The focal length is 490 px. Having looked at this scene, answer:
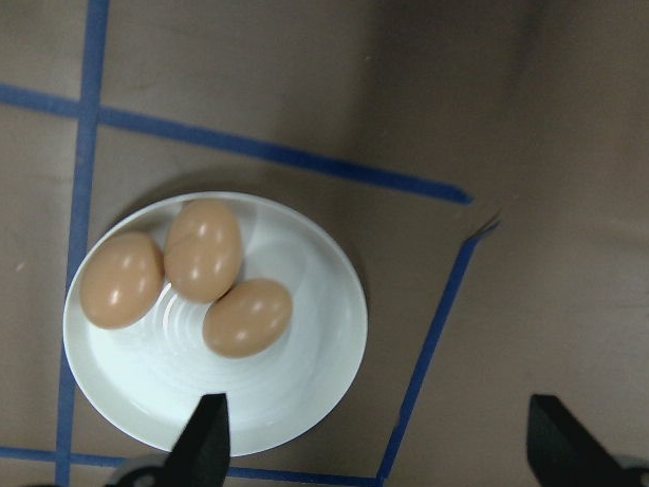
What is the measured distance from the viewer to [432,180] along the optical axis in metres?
0.30

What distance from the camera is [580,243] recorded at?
33.3 cm

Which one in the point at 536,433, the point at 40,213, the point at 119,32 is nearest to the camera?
the point at 536,433

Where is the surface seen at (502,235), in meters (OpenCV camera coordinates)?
(0.118, -0.006, 0.324)

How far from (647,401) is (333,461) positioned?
261mm

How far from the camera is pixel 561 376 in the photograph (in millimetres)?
375

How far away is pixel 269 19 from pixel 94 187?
0.14 m

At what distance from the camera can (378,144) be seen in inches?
11.47

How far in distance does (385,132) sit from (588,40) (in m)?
0.13

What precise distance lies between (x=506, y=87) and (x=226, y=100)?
0.16 m

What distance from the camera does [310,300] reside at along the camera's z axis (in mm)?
320

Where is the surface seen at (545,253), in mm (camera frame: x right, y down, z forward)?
(151, 7, 333)

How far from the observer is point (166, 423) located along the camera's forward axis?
0.34 m

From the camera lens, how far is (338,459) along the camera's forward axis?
0.38 metres

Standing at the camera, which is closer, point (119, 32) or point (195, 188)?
point (119, 32)

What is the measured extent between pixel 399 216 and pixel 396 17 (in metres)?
0.11

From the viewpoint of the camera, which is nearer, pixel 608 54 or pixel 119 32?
pixel 119 32

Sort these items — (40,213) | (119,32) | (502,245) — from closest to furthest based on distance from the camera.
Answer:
(119,32) → (40,213) → (502,245)

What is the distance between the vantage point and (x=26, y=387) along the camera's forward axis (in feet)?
1.07

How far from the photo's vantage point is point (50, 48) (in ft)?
0.83

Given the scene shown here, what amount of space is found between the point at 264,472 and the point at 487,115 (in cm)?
30.4

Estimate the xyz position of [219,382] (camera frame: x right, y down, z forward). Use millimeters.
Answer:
(-72, 96, 337)

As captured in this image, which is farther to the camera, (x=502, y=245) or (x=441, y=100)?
(x=502, y=245)
